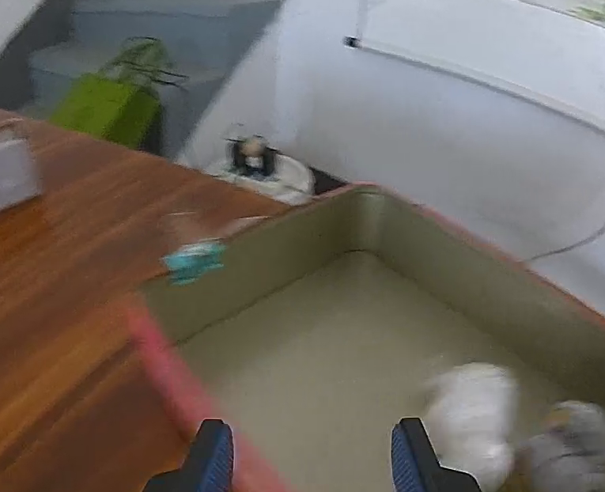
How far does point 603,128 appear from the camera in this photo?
87.8cm

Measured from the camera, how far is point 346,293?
12.20 inches

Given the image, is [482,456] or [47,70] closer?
[482,456]

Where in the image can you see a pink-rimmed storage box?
(178,360)

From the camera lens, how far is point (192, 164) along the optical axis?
1.342m

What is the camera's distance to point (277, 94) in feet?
4.829

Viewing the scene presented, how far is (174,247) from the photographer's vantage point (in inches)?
13.72

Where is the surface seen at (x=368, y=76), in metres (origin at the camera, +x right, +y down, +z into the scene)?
(0.170, -0.452, 1.232)

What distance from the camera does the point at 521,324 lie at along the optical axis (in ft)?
0.848

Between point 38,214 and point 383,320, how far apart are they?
30.6cm

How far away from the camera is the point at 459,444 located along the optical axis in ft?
0.618

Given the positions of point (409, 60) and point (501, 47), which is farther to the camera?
point (409, 60)

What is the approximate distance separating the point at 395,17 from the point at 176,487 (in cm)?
121.2

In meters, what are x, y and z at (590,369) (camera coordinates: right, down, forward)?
(0.157, 0.063, 0.227)

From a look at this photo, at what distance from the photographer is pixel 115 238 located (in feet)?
1.167

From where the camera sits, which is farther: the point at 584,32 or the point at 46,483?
the point at 584,32

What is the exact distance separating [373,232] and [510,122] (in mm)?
872

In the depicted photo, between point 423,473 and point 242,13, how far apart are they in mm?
1354
